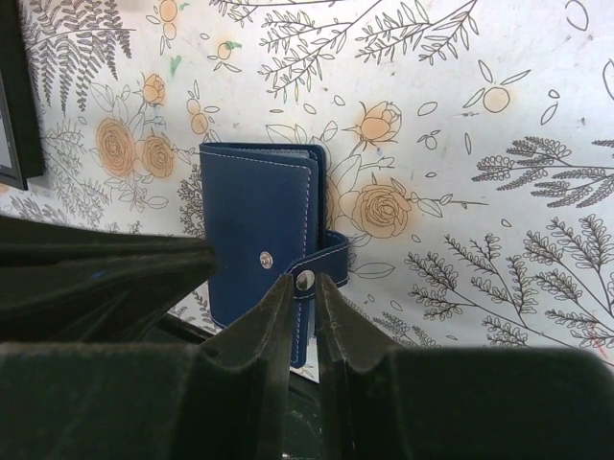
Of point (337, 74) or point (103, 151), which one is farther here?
point (103, 151)

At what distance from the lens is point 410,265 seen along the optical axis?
0.581ft

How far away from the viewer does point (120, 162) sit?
25.5cm

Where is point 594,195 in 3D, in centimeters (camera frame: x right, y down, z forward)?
(10.5, -1.4, 13.6)

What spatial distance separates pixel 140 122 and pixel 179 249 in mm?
128

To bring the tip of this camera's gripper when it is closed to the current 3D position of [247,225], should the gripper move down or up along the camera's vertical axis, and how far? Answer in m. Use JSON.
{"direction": "up", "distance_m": 0.024}

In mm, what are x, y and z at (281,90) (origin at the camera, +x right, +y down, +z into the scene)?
(-13, -70, 183)

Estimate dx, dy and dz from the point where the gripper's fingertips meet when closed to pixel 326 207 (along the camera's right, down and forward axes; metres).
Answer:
(0.011, -0.033, 0.040)

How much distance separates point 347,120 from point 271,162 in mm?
40

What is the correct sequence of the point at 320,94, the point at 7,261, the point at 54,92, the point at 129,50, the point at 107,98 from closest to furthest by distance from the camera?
the point at 7,261, the point at 320,94, the point at 129,50, the point at 107,98, the point at 54,92

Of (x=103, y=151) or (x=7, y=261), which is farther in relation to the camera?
(x=103, y=151)

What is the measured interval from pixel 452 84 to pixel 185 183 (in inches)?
6.25

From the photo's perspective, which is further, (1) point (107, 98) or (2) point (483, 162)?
(1) point (107, 98)

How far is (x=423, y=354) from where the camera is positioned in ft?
0.11

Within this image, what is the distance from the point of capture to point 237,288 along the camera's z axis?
0.20m

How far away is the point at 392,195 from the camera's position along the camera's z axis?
17.2 centimetres

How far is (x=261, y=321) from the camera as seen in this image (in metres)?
0.10

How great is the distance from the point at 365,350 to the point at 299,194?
9.9 centimetres

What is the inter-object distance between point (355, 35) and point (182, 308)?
206 mm

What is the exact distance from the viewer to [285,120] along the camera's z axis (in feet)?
0.61

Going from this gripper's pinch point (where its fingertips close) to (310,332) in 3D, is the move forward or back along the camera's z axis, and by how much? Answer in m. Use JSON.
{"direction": "forward", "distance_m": 0.040}

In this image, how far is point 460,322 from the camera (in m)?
0.17

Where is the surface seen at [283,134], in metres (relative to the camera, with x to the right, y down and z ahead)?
(-0.012, -0.050, 0.189)

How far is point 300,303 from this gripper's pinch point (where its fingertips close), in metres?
0.03

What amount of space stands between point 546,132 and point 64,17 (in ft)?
0.94

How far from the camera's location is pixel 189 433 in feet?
0.13

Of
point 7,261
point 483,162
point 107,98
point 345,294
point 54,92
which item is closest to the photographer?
point 7,261
